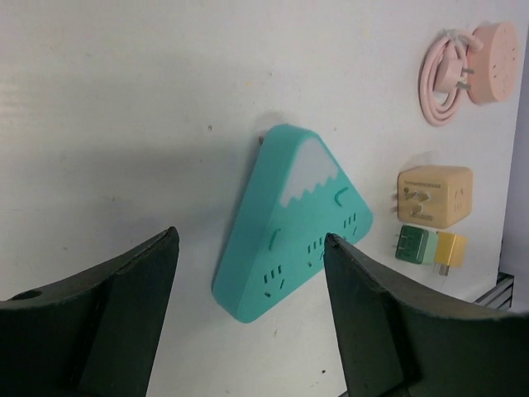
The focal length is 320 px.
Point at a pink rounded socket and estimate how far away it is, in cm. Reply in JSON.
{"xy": [494, 64], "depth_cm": 40.7}
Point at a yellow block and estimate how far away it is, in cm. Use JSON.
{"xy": [450, 247], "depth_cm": 41.5}
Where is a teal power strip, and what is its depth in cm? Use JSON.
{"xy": [300, 198], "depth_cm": 21.4}
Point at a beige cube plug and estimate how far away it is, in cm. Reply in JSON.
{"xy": [434, 196], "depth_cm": 32.8}
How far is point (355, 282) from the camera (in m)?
0.102
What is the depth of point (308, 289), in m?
0.296
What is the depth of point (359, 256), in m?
0.113
